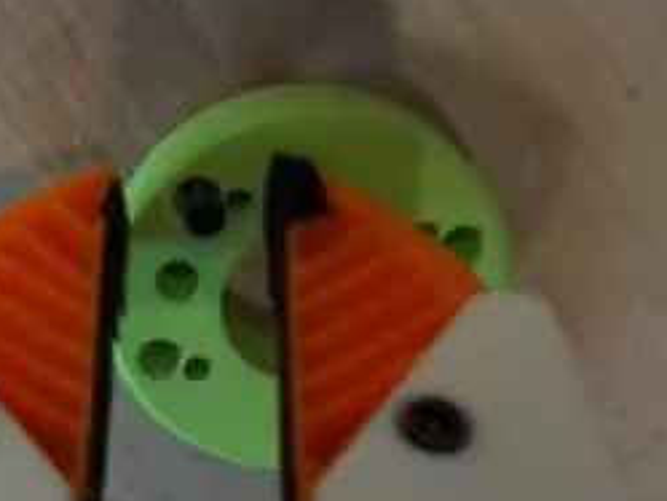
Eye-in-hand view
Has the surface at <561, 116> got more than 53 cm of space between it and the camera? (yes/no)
No.
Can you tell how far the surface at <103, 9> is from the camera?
About 20.6 cm.
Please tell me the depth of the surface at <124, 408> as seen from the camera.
About 24.1 cm.
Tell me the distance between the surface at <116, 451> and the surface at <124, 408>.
About 1.3 cm.
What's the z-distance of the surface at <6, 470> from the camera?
About 12.0 cm.
